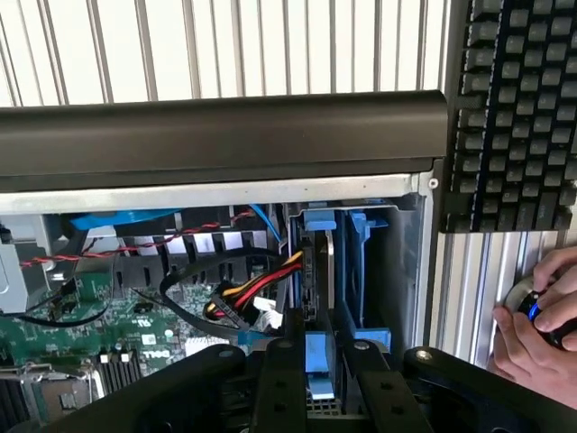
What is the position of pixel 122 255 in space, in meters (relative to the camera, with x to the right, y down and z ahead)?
(-0.121, 0.026, 0.258)

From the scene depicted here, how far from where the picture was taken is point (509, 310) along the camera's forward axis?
384mm

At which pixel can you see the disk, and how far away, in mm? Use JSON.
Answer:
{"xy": [316, 271], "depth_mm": 201}

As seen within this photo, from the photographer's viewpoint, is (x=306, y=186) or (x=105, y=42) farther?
(x=105, y=42)

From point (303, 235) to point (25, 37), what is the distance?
0.31 m

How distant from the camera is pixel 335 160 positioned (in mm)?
165

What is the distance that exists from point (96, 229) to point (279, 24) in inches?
9.01

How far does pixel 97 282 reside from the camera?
344mm

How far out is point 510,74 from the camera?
289 millimetres

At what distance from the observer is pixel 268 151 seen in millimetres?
163

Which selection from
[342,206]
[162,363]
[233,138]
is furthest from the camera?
[162,363]

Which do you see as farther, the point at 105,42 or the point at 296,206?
the point at 105,42

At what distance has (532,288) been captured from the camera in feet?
1.22

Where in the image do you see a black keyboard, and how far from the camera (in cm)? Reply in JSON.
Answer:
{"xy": [514, 108], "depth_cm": 30.1}

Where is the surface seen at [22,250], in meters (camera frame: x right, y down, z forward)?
(-0.189, 0.021, 0.250)

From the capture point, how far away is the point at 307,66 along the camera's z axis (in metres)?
0.32

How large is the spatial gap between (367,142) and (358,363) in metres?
0.10

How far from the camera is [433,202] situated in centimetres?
17.5

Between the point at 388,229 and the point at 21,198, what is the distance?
208mm
